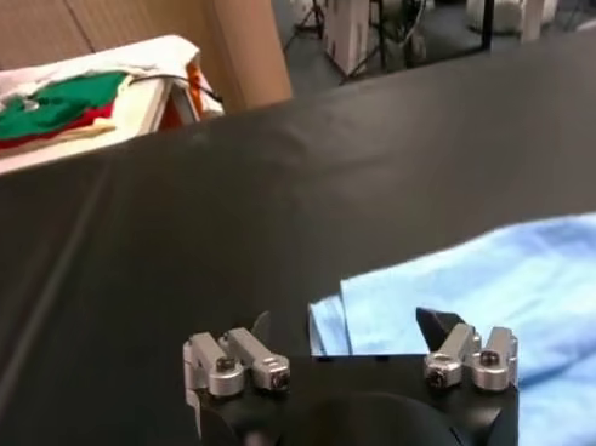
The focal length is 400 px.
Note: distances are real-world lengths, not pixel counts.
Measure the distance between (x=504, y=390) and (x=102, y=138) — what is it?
0.634 m

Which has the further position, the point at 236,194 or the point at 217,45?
the point at 217,45

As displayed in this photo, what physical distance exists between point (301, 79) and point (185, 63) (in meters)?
1.905

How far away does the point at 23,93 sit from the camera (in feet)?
2.312

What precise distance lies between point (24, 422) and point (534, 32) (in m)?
1.990

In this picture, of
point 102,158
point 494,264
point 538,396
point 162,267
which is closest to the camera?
point 538,396

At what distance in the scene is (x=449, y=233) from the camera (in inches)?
12.87

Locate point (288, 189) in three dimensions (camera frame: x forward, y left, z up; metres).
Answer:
(0.421, 0.009, 0.035)

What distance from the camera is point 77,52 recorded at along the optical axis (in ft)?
5.060

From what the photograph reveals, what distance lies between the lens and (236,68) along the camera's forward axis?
182.8 cm

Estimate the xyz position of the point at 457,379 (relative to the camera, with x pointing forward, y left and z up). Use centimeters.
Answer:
(15.0, -6.2, -6.1)

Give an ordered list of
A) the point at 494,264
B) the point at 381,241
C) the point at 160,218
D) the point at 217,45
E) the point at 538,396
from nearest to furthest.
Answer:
the point at 538,396 → the point at 494,264 → the point at 381,241 → the point at 160,218 → the point at 217,45

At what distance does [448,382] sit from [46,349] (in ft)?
1.052

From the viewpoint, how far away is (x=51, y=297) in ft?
1.240

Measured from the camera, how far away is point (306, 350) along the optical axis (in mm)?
281

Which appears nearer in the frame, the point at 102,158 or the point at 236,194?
the point at 236,194

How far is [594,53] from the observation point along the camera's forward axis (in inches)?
19.40

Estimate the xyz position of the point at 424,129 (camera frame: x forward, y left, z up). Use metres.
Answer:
(0.448, -0.146, 0.108)

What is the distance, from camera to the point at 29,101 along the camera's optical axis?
0.675 meters

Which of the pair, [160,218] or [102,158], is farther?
[102,158]

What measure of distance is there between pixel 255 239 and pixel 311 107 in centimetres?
25.0

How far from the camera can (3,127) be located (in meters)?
0.640

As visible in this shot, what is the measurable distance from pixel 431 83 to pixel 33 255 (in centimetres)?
51.4
